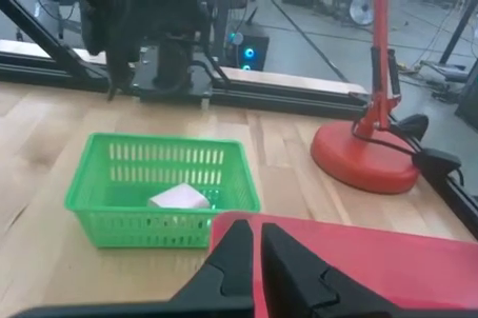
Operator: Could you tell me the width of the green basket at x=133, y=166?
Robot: 15.1 centimetres
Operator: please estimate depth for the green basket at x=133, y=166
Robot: 36.0 centimetres
